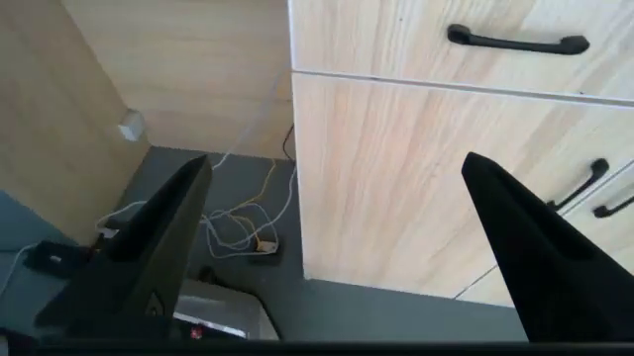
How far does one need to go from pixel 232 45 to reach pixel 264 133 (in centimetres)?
41.3

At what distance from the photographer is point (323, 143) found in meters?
0.544

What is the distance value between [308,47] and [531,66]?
264 mm

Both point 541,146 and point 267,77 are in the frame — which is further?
point 267,77

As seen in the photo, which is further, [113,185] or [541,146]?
[113,185]

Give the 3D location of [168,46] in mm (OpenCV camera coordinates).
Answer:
(-454, -405, 998)

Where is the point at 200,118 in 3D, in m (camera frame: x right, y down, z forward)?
(-0.452, -0.235, 1.272)

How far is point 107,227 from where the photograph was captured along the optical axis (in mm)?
1189

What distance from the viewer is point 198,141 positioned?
137.2 cm

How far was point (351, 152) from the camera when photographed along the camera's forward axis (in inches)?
21.98

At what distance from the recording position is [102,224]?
3.900ft

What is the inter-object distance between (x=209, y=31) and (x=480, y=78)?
801 millimetres

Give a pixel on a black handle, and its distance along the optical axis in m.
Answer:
(515, 42), 0.342 m

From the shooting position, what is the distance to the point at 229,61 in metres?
1.028

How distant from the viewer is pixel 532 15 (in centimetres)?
33.2

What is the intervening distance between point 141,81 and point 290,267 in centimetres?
82.9

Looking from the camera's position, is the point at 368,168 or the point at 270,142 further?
the point at 270,142

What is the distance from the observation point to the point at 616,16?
330 millimetres
